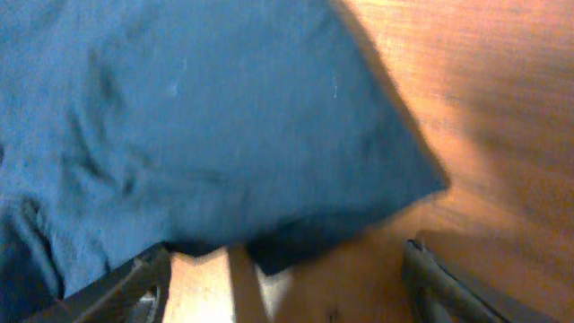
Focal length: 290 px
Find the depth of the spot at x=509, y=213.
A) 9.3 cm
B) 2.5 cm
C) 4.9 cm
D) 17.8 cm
A

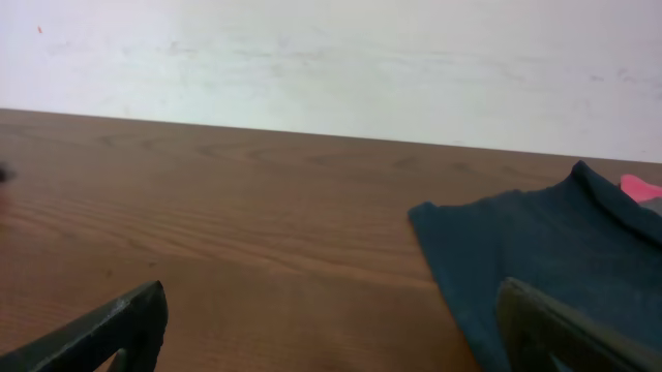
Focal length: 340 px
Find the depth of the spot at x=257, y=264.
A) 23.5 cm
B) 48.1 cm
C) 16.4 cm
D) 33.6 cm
D

